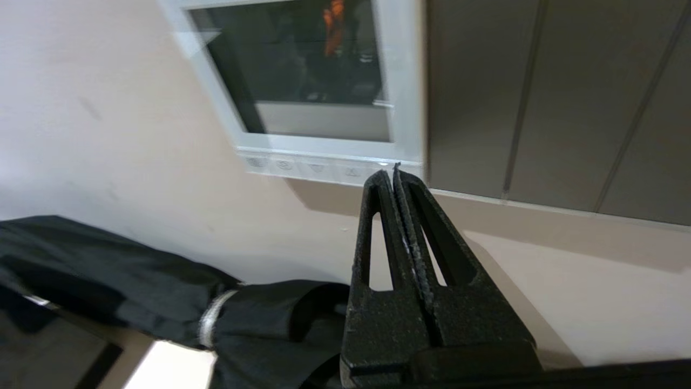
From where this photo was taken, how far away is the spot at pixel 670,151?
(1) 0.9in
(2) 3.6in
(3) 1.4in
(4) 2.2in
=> (2) 3.6in
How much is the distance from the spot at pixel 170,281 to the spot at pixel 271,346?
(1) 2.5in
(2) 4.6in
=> (2) 4.6in
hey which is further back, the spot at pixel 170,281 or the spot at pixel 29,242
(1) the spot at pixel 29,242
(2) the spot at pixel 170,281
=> (1) the spot at pixel 29,242
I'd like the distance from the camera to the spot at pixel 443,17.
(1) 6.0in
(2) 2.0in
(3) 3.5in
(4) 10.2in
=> (3) 3.5in
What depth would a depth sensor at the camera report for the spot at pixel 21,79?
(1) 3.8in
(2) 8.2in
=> (2) 8.2in
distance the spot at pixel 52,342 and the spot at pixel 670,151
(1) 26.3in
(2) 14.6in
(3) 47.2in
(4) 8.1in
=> (2) 14.6in
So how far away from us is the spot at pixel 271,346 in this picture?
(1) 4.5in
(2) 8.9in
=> (2) 8.9in
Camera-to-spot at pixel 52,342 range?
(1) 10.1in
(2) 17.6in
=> (1) 10.1in
